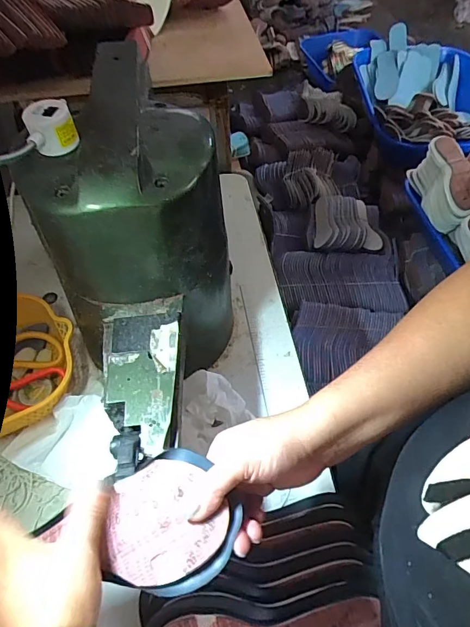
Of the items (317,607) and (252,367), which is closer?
(317,607)

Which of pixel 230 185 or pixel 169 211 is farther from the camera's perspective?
pixel 230 185

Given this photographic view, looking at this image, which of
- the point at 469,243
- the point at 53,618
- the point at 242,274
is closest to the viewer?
the point at 53,618

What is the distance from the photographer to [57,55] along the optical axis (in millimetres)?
707

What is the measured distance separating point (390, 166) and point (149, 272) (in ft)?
5.406

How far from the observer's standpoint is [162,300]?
45.6 centimetres

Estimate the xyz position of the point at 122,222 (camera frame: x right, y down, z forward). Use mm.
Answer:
(-102, -83, 374)

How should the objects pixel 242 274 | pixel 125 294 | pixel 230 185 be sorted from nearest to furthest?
pixel 125 294 → pixel 242 274 → pixel 230 185

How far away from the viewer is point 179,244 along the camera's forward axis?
1.346ft

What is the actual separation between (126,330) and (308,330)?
0.820m

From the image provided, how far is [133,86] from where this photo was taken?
0.469m

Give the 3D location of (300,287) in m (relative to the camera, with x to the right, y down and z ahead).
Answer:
(0.209, -0.084, 1.307)

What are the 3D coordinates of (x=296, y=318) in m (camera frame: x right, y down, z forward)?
(0.183, 0.015, 1.227)

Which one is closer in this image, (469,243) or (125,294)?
(125,294)

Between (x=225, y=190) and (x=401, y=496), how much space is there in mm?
676

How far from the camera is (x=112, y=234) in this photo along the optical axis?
1.252ft

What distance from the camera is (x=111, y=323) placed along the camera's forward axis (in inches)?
17.69

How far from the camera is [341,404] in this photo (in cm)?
33.4

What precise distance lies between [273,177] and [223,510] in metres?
1.533

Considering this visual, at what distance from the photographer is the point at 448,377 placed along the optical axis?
331 millimetres

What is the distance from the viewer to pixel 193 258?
17.21 inches

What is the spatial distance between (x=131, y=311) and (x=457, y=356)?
31.8 cm

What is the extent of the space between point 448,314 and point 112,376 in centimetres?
31.0
